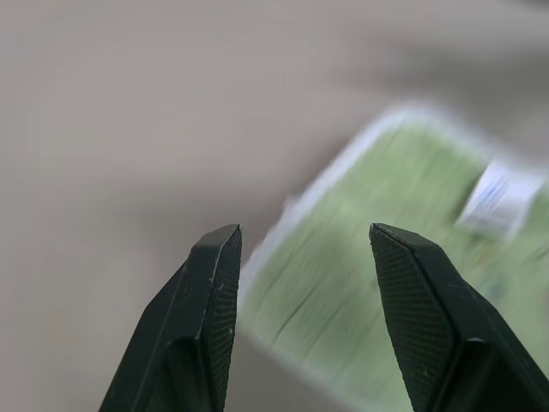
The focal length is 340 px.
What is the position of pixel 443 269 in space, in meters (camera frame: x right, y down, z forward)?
(0.036, 0.013, 0.071)

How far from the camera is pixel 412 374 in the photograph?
7.5cm

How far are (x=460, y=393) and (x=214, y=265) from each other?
5.4 centimetres

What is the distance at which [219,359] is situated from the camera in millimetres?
70

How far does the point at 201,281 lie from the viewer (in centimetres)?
7.1

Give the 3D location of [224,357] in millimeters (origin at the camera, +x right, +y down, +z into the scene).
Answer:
(-11, 33, 74)

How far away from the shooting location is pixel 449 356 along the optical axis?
0.060 m

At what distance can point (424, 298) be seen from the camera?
0.068 m

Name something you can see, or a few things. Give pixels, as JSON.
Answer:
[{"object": "towel", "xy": [334, 283]}]

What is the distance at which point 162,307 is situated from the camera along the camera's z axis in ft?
0.217

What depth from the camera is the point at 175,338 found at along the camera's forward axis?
60mm

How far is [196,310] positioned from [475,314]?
2.05 inches

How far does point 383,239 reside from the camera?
95 millimetres
